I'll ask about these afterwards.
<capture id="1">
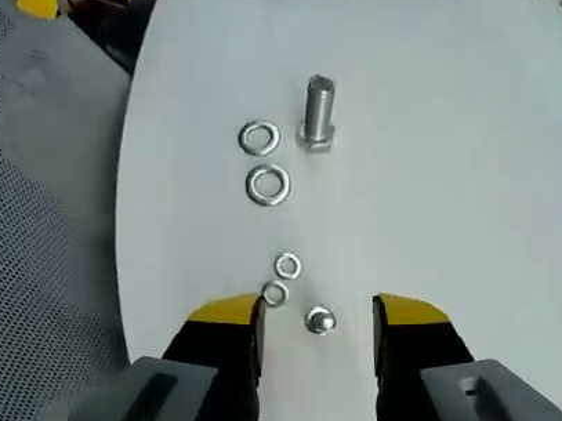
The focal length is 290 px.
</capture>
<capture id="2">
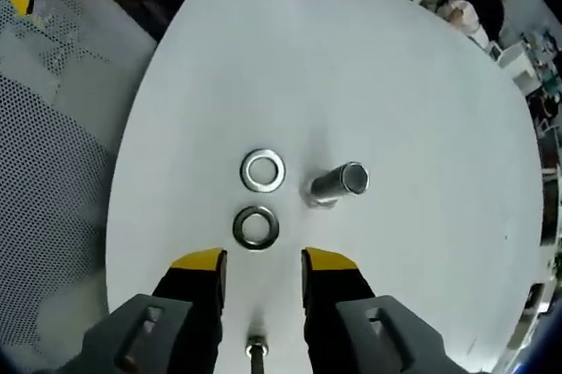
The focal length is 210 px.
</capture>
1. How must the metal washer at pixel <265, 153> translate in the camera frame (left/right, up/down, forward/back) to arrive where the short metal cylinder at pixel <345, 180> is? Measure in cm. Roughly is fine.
4 cm right / 1 cm down / 7 cm back
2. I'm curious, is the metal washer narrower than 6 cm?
yes
